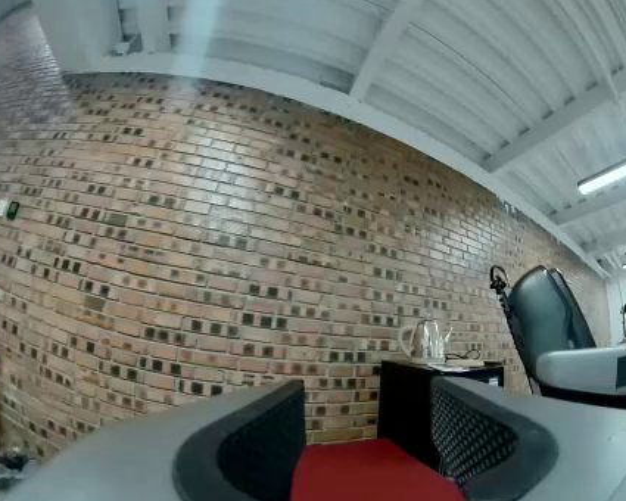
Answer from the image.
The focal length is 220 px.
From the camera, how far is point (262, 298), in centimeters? That's 90.8 cm.
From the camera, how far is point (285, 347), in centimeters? That's 86.3 cm.
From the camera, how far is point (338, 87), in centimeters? That's 161.7 cm.
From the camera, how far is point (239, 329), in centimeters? That's 84.9 cm.
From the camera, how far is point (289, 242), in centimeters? That's 101.2 cm.
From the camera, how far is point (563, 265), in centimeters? That's 179.7 cm.
